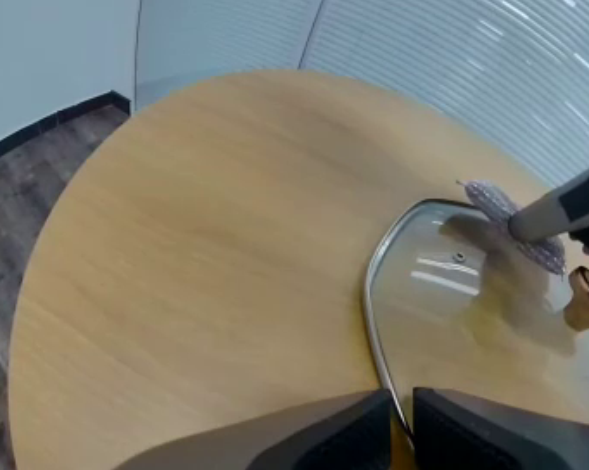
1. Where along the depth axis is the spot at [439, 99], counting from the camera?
Approx. 25.4 inches
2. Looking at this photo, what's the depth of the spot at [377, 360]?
Approx. 4.4 inches
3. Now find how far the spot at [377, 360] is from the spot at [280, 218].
Approx. 4.0 inches
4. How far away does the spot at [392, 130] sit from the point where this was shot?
Approx. 13.8 inches
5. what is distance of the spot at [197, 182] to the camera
Approx. 7.0 inches
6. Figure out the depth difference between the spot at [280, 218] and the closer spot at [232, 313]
Approx. 1.9 inches
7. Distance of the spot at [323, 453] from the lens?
Approx. 2.4 inches
